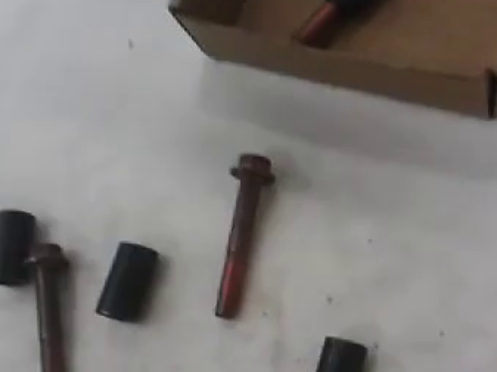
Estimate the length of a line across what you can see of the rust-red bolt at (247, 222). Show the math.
True span ≈ 6.9 cm
Endpoints: (238, 310), (255, 155)
Span in pixels = sqrt((255 - 238)^2 + (310 - 155)^2) = 156 px
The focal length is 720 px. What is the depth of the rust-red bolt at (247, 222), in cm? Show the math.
Depth = focal length * true span / span in pixels = 720 * 6.9 / 156 = 31.8 cm
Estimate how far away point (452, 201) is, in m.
0.310
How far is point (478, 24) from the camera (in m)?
0.331
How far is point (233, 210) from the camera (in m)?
0.323
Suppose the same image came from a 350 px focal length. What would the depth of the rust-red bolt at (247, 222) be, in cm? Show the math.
Depth = focal length * true span / span in pixels = 350 * 6.9 / 156 = 15.5 cm
